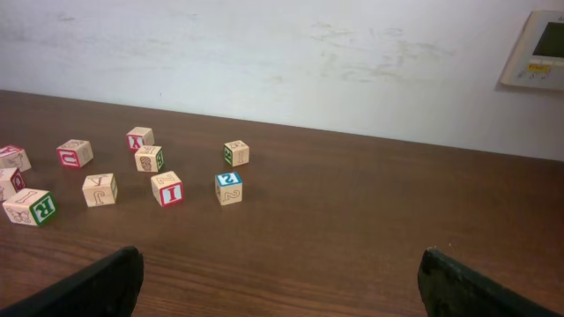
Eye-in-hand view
Which direction, left or right, aligns the end effector with the red-faced cube located at x=75, y=154? Format: JSON
=> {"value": "left"}
Which direction, left or right, aligns the end effector with the block located at x=30, y=207? Format: JSON
=> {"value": "left"}
By how much should the gripper move forward to bring its tips level with the red-faced cube located at x=75, y=154? (Unit: centimetres) Format: JSON
=> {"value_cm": 31.0}
